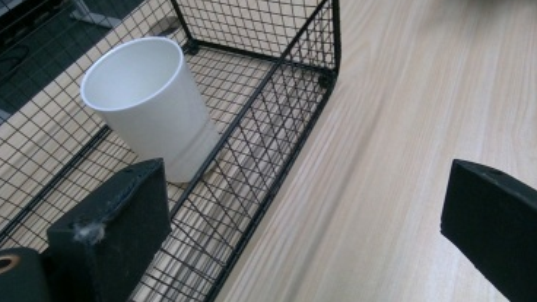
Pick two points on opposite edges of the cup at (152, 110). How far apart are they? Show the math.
Actual span ~ 6.7 cm
Endpoints: (122, 141), (190, 73)
Span in the image = sqrt((190 - 122)**2 + (141 - 73)**2) = 96 px
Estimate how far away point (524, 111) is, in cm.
27.6
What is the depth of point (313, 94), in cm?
32.6
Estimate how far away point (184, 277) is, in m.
0.24
